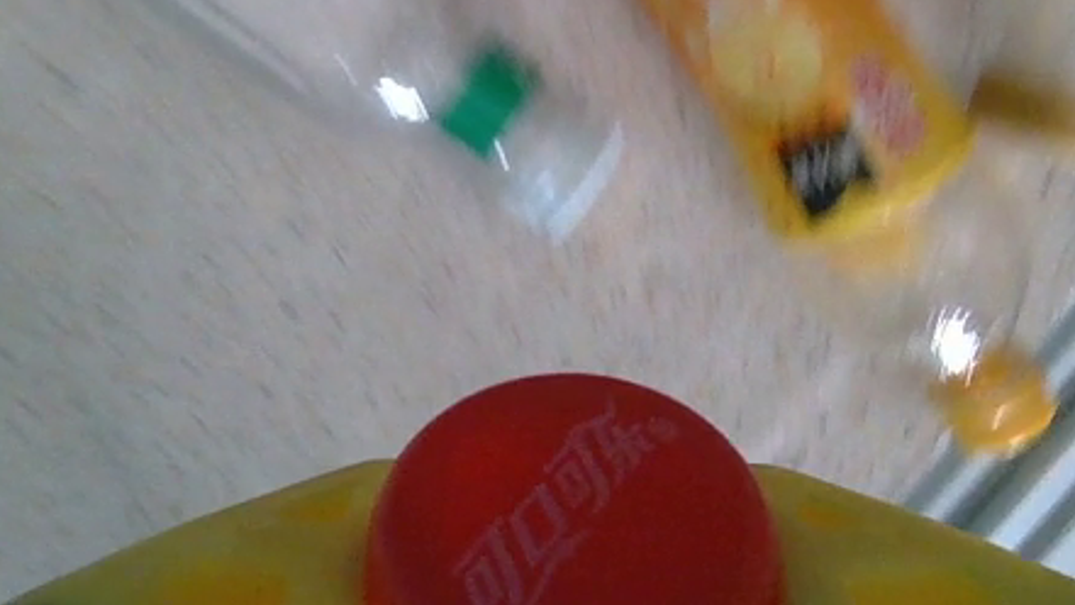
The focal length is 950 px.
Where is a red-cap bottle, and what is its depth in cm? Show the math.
Pixel: (571, 572)
Edge pixels: (366, 565), (778, 565)
Apparent span = 778 − 366 = 412 px
Physical span ≈ 3.2 cm
Distance = focal length × physical span / apparent span = 950 × 3.2 / 412 = 7.4 cm
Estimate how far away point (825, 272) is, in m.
0.301
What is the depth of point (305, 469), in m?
0.312
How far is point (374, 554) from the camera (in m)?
0.074
